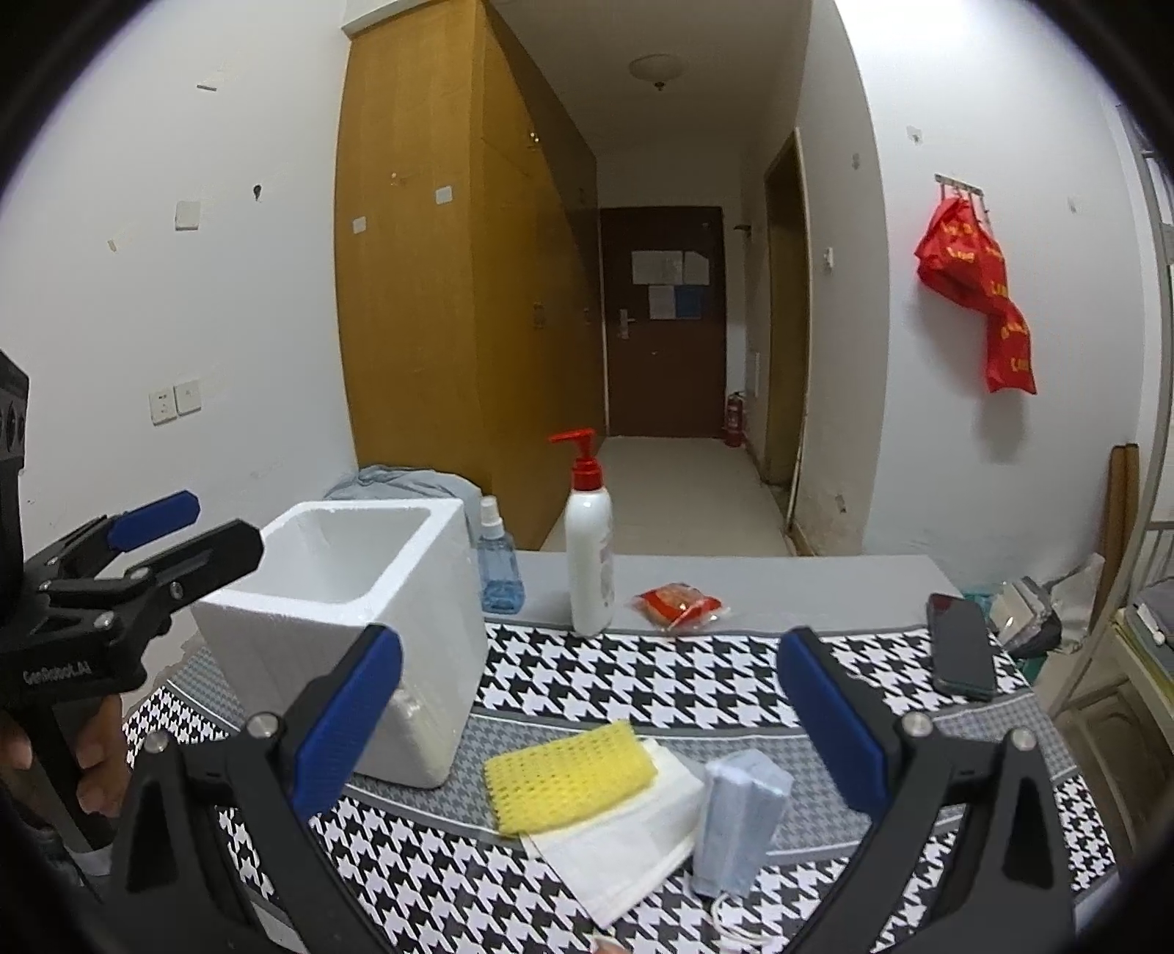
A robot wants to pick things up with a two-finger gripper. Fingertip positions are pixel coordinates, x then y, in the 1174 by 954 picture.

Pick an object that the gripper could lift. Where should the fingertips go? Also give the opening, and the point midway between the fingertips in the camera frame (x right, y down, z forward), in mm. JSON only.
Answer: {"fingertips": [[658, 633], [732, 611]], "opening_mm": 85, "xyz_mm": [109, 124, 431]}

